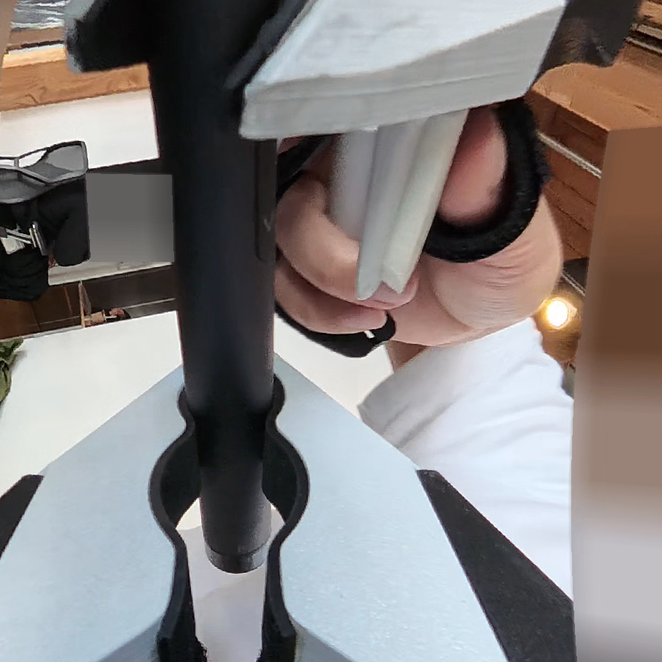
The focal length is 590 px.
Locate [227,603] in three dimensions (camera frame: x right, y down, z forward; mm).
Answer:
(-59, 152, 302)

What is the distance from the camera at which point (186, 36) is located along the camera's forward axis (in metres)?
0.074

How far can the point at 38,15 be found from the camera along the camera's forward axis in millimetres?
5040

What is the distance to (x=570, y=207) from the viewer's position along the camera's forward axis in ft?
11.295

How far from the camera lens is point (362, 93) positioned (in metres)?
0.079

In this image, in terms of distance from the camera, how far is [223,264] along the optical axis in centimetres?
9.1

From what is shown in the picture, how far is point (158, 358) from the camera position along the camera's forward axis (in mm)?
3165

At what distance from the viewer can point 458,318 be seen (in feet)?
0.681

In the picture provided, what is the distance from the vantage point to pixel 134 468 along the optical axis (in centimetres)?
9.0

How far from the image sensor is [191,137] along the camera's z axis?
8.1 centimetres
